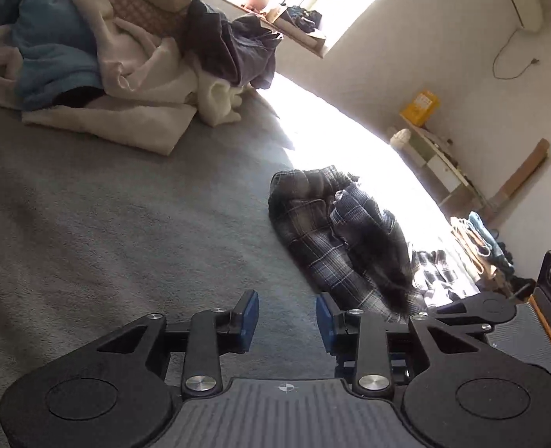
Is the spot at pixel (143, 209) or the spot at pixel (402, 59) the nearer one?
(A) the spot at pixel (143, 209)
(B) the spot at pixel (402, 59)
A
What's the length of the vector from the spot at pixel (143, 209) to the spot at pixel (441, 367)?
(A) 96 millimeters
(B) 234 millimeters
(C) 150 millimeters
B
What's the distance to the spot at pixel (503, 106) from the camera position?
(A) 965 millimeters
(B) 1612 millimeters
B
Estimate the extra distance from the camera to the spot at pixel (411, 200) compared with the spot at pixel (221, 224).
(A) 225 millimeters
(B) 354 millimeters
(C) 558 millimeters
C
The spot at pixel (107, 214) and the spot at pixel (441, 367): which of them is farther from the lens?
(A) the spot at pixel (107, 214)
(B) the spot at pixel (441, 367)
A
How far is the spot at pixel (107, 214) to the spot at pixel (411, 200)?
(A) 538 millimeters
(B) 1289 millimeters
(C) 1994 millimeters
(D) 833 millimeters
D
